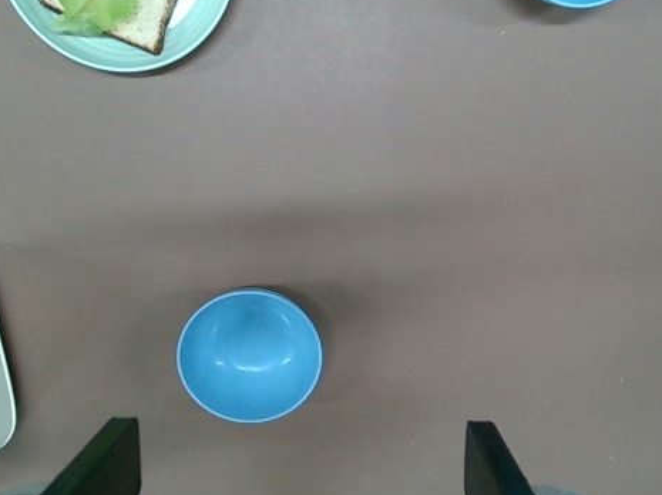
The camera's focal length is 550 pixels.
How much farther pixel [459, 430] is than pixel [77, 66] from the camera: 12 cm.
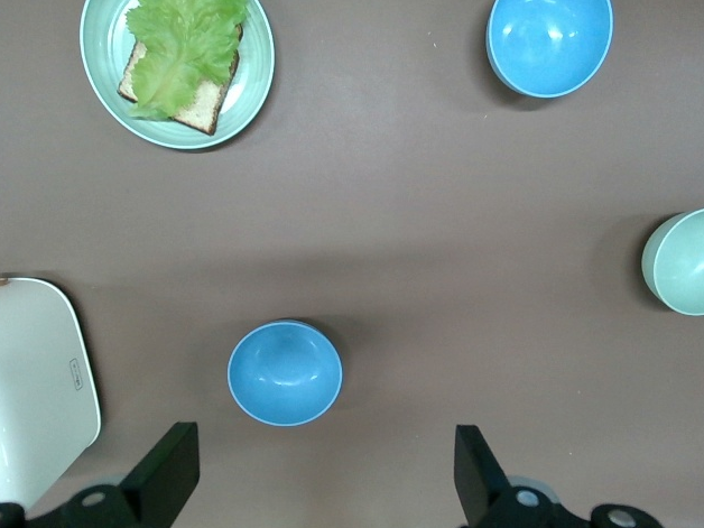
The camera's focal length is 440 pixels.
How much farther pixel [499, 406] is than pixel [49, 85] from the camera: 11 cm.
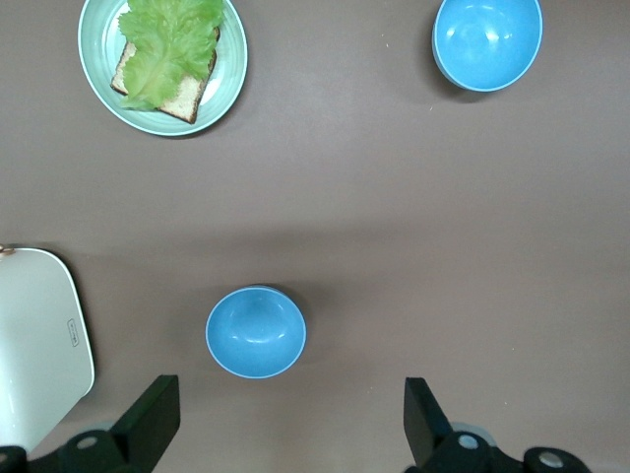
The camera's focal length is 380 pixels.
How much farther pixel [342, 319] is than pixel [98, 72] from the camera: 11 cm.
